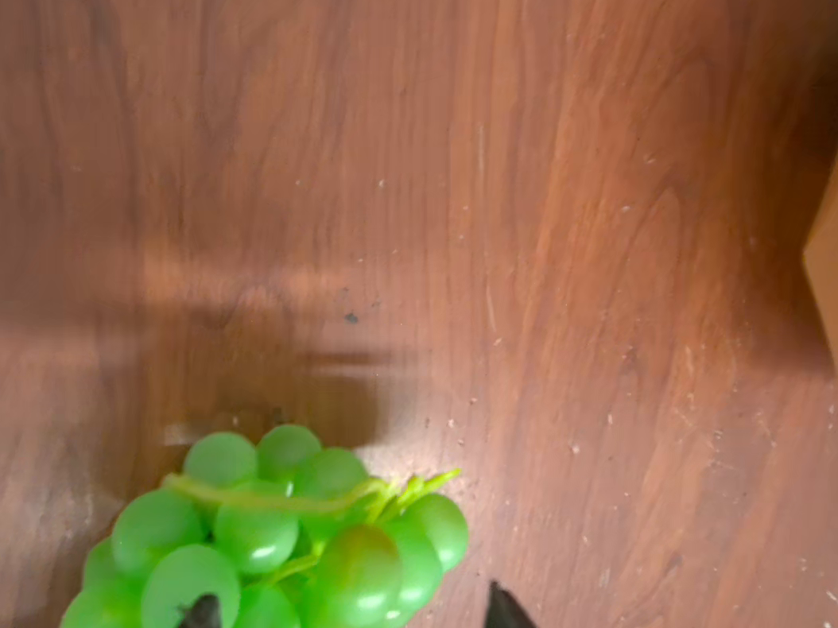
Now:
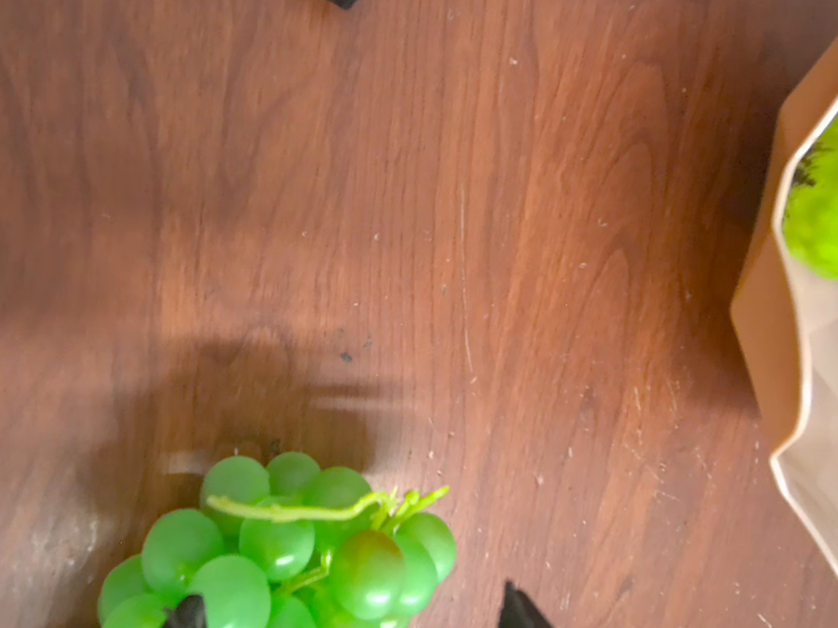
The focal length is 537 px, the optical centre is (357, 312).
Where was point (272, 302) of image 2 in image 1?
[266, 260]
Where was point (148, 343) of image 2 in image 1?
[132, 307]
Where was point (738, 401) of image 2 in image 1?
[809, 361]
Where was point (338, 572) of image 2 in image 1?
[328, 563]
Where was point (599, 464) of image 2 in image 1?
[644, 431]
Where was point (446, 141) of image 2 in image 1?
[460, 70]
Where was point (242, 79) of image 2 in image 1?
[219, 7]
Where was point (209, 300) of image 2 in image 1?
[197, 259]
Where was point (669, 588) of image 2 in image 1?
[724, 564]
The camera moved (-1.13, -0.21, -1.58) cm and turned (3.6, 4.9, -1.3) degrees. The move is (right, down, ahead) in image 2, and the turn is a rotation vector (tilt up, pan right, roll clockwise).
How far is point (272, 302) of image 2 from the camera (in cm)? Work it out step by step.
In image 1: (266, 260)
Lens distortion: small
Corrected for the turn = (266, 260) rotated by (-3.6, -4.9, 1.3) degrees = (219, 291)
Disparity in x = 219 - 272 = -53 px
Pixels from centre = 219 - 357 = -138 px
Depth = (focal length * move right - pixels from centre * move ahead) / disparity = (537 * (-1.13) - (-138) * (-1.58)) / (-53) = (-606.81 - 218.04) / (-53) = -824.85 / (-53) = 15.6 cm
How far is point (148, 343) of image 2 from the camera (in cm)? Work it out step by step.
In image 1: (132, 307)
Lens distortion: small
Corrected for the turn = (132, 307) rotated by (-3.6, -4.9, 1.3) degrees = (75, 335)
Disparity in x = 75 - 148 = -73 px
Pixels from centre = 75 - 357 = -282 px
Depth = (focal length * move right - pixels from centre * move ahead) / disparity = (537 * (-1.13) - (-282) * (-1.58)) / (-73) = (-606.81 - 445.56) / (-73) = -1052.37 / (-73) = 14.4 cm
